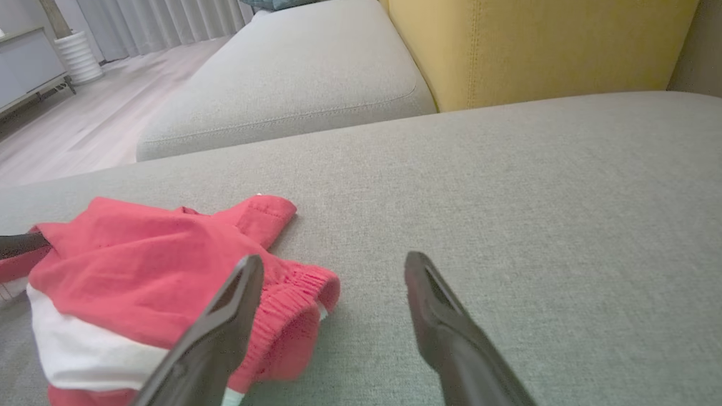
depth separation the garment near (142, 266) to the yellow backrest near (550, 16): 32.3 cm.
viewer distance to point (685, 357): 16.6 cm.
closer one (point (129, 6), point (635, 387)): Point (635, 387).
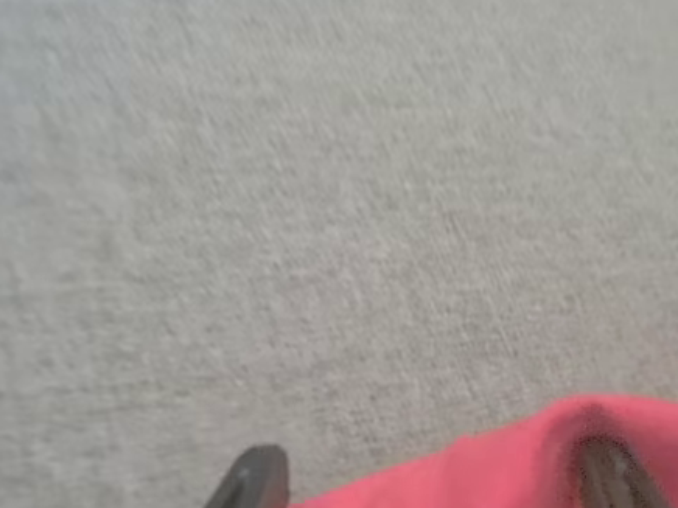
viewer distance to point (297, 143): 16.1 cm.
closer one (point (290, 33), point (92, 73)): Point (92, 73).
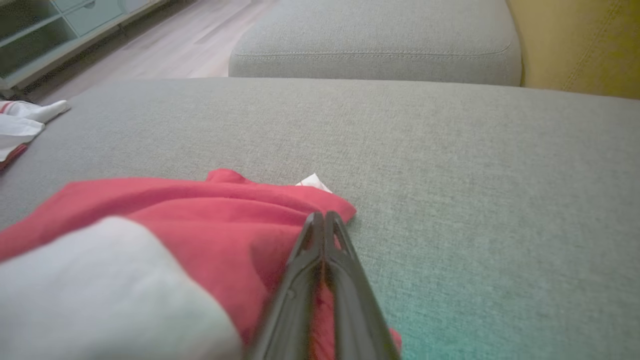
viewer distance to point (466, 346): 11.1 cm.
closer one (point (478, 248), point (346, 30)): Point (478, 248).
